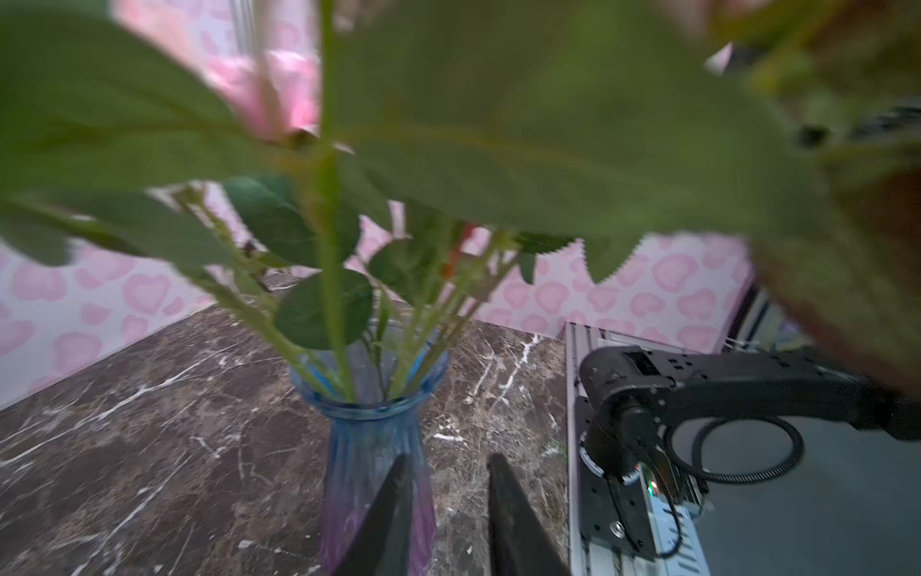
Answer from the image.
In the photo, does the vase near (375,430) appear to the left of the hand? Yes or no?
yes

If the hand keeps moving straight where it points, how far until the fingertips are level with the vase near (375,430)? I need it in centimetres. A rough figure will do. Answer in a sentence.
Projected onto the approach axis, the distance from the fingertips to the vase near (375,430) comes to 8 cm.

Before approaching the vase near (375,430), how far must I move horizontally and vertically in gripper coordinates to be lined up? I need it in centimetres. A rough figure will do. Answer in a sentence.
To center the vase near (375,430) on the tool axis, the gripper moves 5 cm left and 8 cm down.

